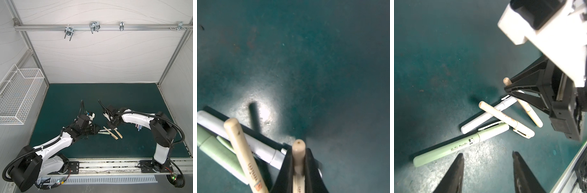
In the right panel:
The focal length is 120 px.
Left or right: where is the sage green pen at <448, 148> relative to the jaws? -> Left.
Left or right: where is the tan pen at <505, 119> relative to the jaws? -> Right.
Which way is the white pen at <485, 117> from the fingertips, left or right, and how far? -> Left by 0.002 m.
Along the approach vector, what's the offset from the TCP to the white pen at <485, 117>? -> Roughly 0.085 m.
